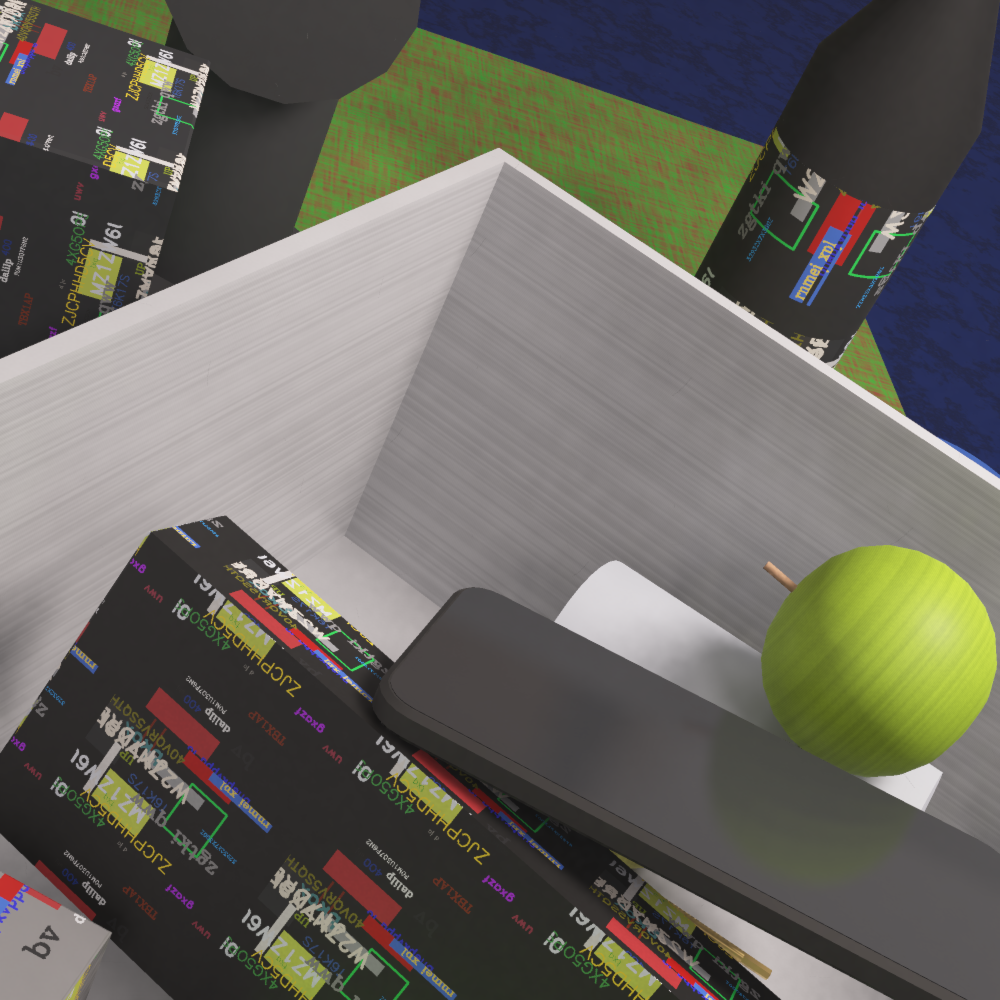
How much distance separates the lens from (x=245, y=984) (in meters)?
0.38

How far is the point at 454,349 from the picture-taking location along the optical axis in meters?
0.55

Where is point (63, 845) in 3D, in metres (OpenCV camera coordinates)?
(-0.105, 0.083, 0.387)

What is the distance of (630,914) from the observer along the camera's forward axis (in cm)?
36.0

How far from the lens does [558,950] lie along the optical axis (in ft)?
1.15

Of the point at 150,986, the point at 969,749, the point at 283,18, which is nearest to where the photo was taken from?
the point at 150,986

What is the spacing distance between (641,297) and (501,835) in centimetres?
21.2

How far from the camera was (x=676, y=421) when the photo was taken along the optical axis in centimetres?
52.0

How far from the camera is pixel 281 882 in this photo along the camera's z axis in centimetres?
36.9

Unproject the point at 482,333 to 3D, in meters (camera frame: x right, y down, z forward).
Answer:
(-0.006, -0.056, 0.545)

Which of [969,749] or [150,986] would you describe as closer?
[150,986]

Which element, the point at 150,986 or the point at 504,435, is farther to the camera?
the point at 504,435

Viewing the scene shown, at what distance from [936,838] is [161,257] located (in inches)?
14.96

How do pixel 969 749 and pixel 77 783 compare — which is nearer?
pixel 77 783

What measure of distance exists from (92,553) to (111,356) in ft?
0.25

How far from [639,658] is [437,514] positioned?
0.14 metres

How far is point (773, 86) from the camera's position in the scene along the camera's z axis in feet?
11.65

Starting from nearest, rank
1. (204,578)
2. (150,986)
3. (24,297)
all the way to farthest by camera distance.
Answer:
1. (204,578)
2. (24,297)
3. (150,986)

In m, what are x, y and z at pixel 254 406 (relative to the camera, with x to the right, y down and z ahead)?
(-0.071, -0.027, 0.466)

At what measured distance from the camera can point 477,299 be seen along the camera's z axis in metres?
0.54

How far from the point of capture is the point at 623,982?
345 mm

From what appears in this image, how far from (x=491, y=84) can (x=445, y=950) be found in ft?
2.36

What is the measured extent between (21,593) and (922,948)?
0.23 meters
